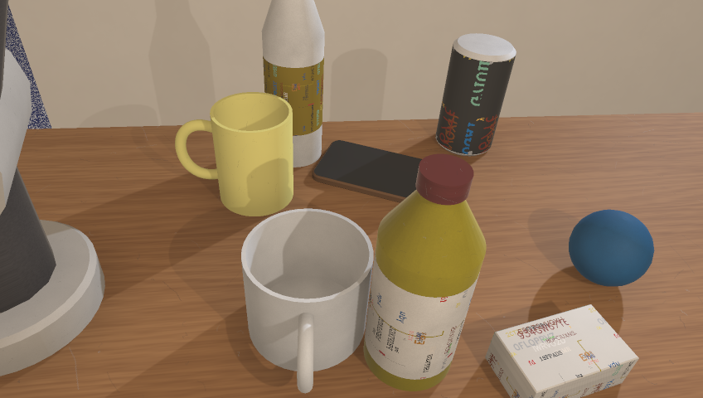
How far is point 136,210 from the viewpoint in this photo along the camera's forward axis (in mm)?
494

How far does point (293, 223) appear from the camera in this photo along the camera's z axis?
0.396 metres

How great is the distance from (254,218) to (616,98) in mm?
899

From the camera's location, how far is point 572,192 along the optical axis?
0.557 m

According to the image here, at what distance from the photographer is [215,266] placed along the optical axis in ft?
1.458

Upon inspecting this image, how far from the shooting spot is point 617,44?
1001 millimetres

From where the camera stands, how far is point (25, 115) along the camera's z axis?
34.1 cm

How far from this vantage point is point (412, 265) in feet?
0.960

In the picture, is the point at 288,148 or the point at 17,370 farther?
the point at 288,148

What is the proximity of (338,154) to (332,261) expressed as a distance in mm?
181

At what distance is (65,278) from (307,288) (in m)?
0.179

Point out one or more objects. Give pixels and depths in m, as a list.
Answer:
- mug [247,154]: 0.452 m
- ball [611,248]: 0.414 m
- bottle [424,277]: 0.292 m

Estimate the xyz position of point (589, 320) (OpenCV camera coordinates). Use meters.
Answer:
(0.175, 0.089, 0.382)

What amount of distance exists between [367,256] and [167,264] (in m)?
0.185

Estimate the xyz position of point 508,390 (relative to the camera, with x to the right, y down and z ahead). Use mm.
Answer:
(110, 134, 365)

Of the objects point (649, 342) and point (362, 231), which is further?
point (649, 342)

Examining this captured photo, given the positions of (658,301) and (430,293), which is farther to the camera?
(658,301)

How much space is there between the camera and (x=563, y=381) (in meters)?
0.341
